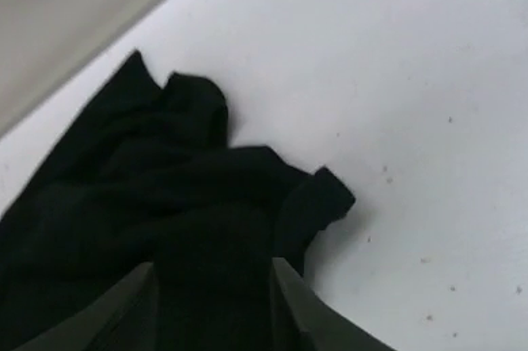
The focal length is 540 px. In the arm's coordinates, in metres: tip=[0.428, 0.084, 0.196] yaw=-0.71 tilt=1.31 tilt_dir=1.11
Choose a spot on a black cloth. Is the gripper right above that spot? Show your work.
Black cloth: at (141, 183)
Where the gripper would land: (454, 320)
Error right in the image ~ -0.226 m
Error up in the image ~ 0.130 m
Image right, in the arm's axes = (cos(yaw), sin(yaw)) = (cos(-0.71), sin(-0.71)) = (0.758, -0.652)
Image up, in the arm's axes = (-sin(yaw), cos(yaw)) = (0.652, 0.758)
Move = error right * image right + error up * image up = -0.226 * (0.758, -0.652) + 0.130 * (0.652, 0.758) = (-0.087, 0.246) m
New position = tip + move = (0.428, 0.084) + (-0.087, 0.246) = (0.341, 0.330) m
Distance to move = sqrt((-0.087)**2 + 0.246**2) = 0.261 m
Lined up (within 0.02 m)? 0.261 >= 0.02, so no
